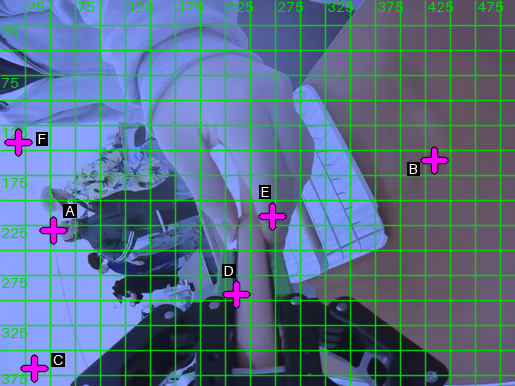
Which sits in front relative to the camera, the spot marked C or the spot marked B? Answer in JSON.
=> {"estimate": "spot marked B"}
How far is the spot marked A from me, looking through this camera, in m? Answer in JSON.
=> {"estimate_m": 4.123}
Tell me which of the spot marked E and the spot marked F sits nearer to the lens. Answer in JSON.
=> {"estimate": "spot marked E"}
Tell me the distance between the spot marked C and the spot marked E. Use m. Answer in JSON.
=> {"estimate_m": 5.300}
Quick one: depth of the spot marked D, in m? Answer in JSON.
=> {"estimate_m": 0.122}
